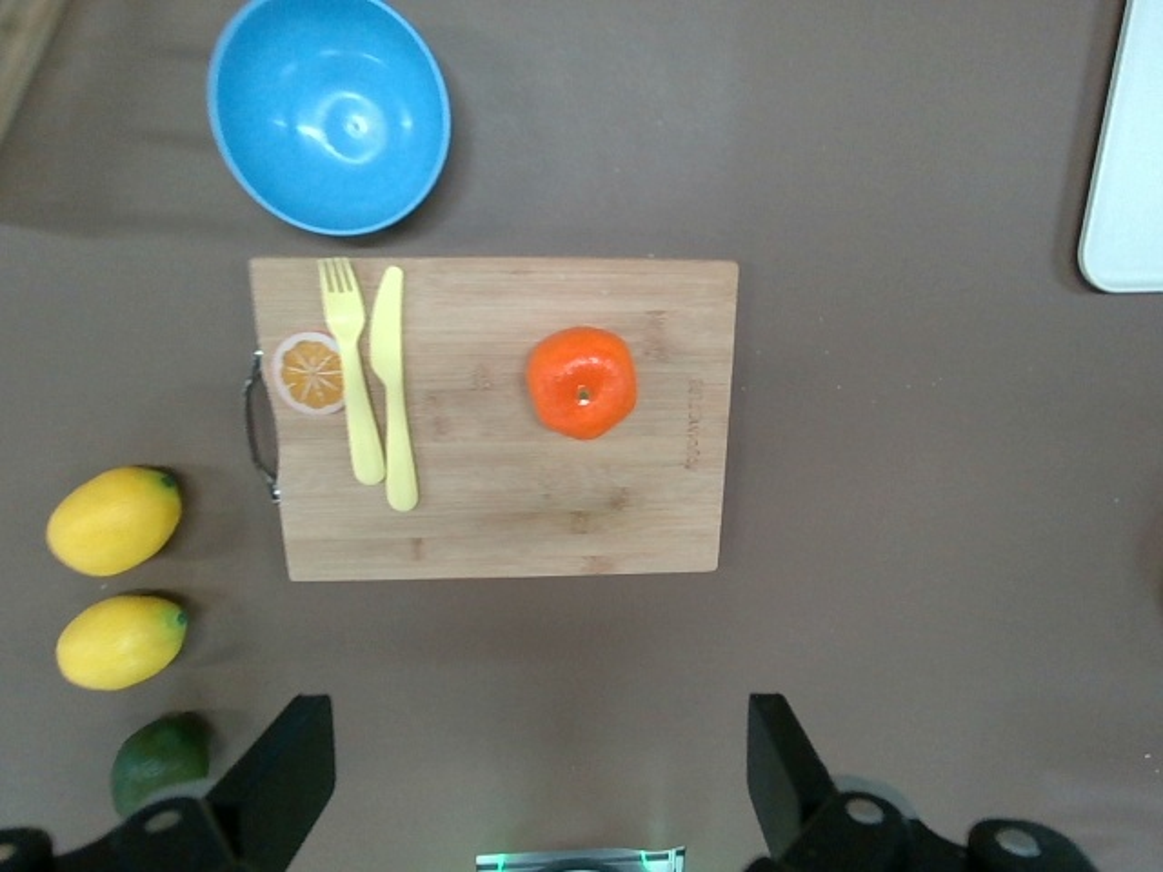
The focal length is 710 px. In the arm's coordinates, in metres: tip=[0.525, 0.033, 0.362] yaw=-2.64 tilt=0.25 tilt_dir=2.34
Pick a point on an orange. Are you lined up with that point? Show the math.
Orange: pixel (578, 373)
Where the gripper would land: (538, 391)
Offset right in the image ≈ 0.025 m
Offset up in the image ≈ 0.012 m
Image right, in the arm's axes = (cos(yaw), sin(yaw)) = (cos(-2.64), sin(-2.64)) = (-0.877, -0.481)
Image up, in the arm's axes = (-sin(yaw), cos(yaw)) = (0.481, -0.877)
Move = offset right × image right + offset up × image up = 0.025 × (-0.877, -0.481) + 0.012 × (0.481, -0.877) = (-0.016, -0.023) m
Goal = tip + move = (0.525, 0.033) + (-0.016, -0.023) = (0.509, 0.010) m
Length of the move = √((-0.016)² + (-0.023)²) = 0.028 m
Lined up (within 0.02 m)? 0.028 ≥ 0.02, so no
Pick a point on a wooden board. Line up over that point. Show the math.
Wooden board: pixel (518, 498)
Where the gripper would land: (538, 391)
Offset right in the image ≈ -0.018 m
Offset up in the image ≈ -0.094 m
Image right, in the arm's axes = (cos(yaw), sin(yaw)) = (cos(-2.64), sin(-2.64)) = (-0.877, -0.481)
Image up, in the arm's axes = (-sin(yaw), cos(yaw)) = (0.481, -0.877)
Move = offset right × image right + offset up × image up = -0.018 × (-0.877, -0.481) + (-0.094) × (0.481, -0.877) = (-0.029, 0.091) m
Goal = tip + move = (0.525, 0.033) + (-0.029, 0.091) = (0.496, 0.124) m
Length of the move = √((-0.029)² + 0.091²) = 0.096 m
Lined up to begin with (within 0.02 m)? 0.096 ≥ 0.02, so no
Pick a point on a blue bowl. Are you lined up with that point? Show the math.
Blue bowl: pixel (324, 95)
Where the gripper would land: (538, 391)
Offset right in the image ≈ -0.126 m
Offset up in the image ≈ 0.180 m
Image right, in the arm's axes = (cos(yaw), sin(yaw)) = (cos(-2.64), sin(-2.64)) = (-0.877, -0.481)
Image up, in the arm's axes = (-sin(yaw), cos(yaw)) = (0.481, -0.877)
Move = offset right × image right + offset up × image up = -0.126 × (-0.877, -0.481) + 0.180 × (0.481, -0.877) = (0.197, -0.097) m
Goal = tip + move = (0.525, 0.033) + (0.197, -0.097) = (0.722, -0.064) m
Length of the move = √(0.197² + (-0.097)²) = 0.220 m
Lined up (within 0.02 m)? 0.220 ≥ 0.02, so no
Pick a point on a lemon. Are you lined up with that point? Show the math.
Lemon: pixel (115, 522)
Where the gripper would land: (538, 391)
Offset right in the image ≈ -0.285 m
Offset up in the image ≈ -0.082 m
Image right, in the arm's axes = (cos(yaw), sin(yaw)) = (cos(-2.64), sin(-2.64)) = (-0.877, -0.481)
Image up, in the arm's axes = (-sin(yaw), cos(yaw)) = (0.481, -0.877)
Move = offset right × image right + offset up × image up = -0.285 × (-0.877, -0.481) + (-0.082) × (0.481, -0.877) = (0.211, 0.209) m
Goal = tip + move = (0.525, 0.033) + (0.211, 0.209) = (0.736, 0.242) m
Length of the move = √(0.211² + 0.209²) = 0.297 m
Lined up (within 0.02 m)? 0.297 ≥ 0.02, so no
